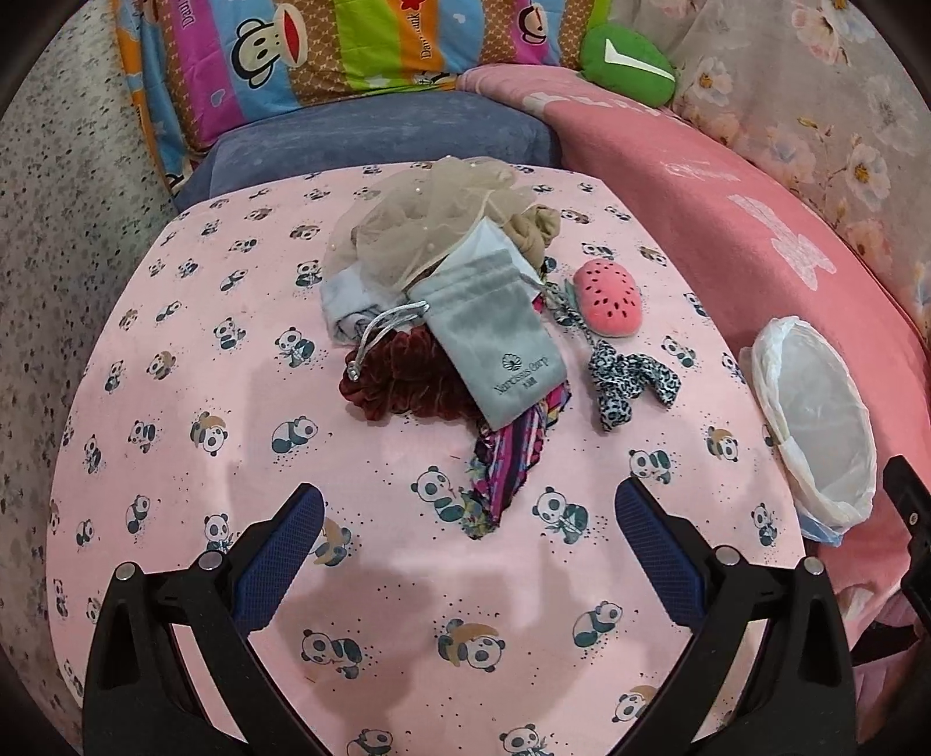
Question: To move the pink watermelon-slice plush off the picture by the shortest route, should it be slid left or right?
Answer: right

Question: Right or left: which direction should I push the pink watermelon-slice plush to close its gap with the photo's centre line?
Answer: left

